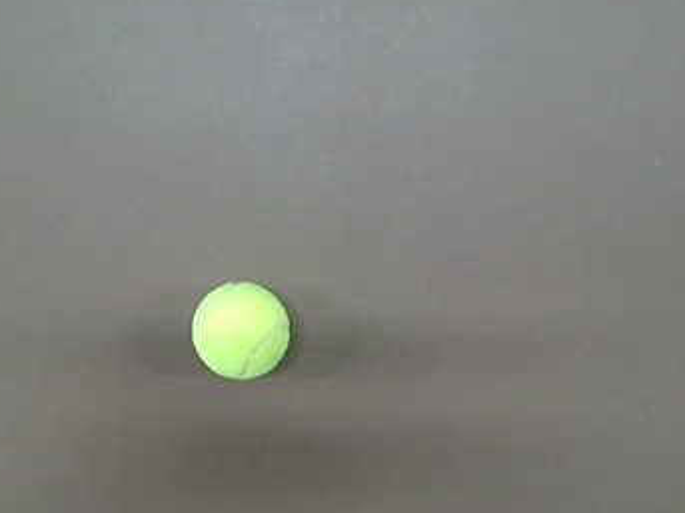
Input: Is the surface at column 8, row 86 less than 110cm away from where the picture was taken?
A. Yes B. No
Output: A
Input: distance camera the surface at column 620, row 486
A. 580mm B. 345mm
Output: A
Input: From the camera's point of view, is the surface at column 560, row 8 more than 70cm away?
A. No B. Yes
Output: A
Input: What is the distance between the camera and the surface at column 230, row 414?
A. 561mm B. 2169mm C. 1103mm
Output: A
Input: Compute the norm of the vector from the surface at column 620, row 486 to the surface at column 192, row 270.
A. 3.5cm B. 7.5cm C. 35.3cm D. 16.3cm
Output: C
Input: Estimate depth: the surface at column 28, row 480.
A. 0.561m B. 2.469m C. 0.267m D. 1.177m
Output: A
